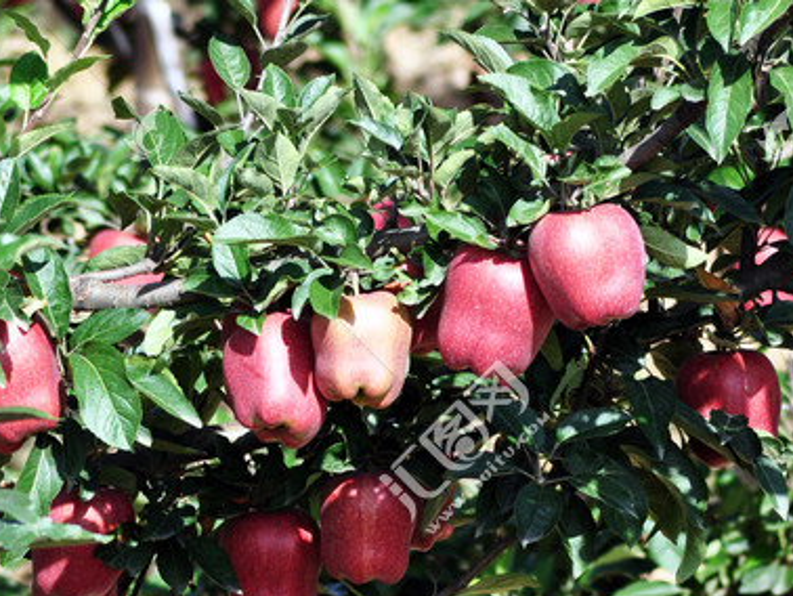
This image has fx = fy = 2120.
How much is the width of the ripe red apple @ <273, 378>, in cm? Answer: The ripe red apple @ <273, 378>: about 5.8cm.
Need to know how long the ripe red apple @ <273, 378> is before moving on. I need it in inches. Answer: It's 3.7in long.
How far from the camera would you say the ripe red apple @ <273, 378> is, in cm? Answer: The ripe red apple @ <273, 378> sits about 137.0cm away.
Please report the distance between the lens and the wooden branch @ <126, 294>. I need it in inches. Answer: About 55.7in from the camera.
